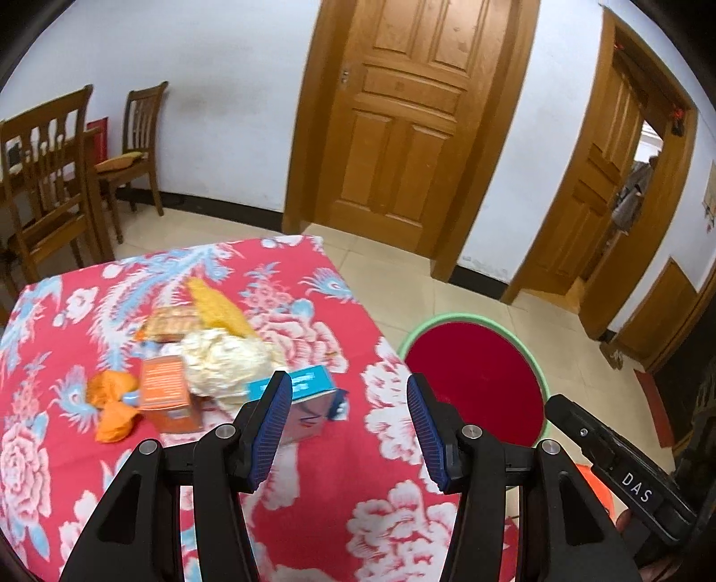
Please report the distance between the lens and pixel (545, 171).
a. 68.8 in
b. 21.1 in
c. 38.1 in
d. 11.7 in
c
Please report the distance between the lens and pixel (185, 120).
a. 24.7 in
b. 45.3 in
b
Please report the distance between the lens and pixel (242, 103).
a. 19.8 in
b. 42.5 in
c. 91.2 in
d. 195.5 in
b
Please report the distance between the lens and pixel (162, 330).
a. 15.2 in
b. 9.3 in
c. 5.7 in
b
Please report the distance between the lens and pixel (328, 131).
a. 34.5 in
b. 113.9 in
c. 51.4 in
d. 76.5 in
c
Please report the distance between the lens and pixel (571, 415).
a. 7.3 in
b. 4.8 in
b
